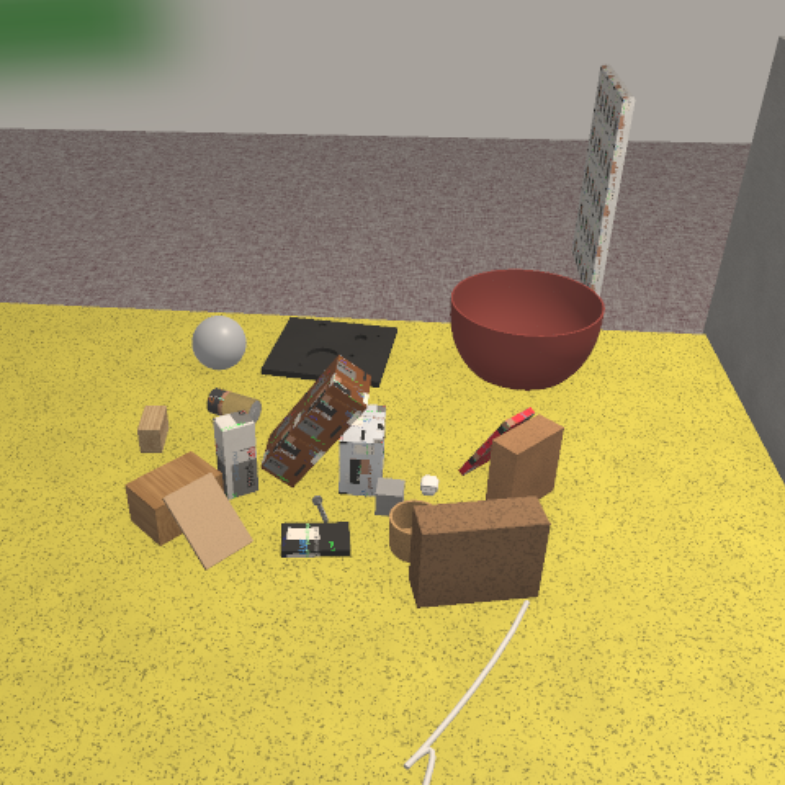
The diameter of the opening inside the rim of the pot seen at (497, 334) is 19.2 cm.
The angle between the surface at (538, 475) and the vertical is 0 deg.
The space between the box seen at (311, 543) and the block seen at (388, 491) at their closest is 3.6 cm.
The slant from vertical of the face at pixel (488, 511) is 90 deg.
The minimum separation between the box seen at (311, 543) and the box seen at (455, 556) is 6.4 cm.
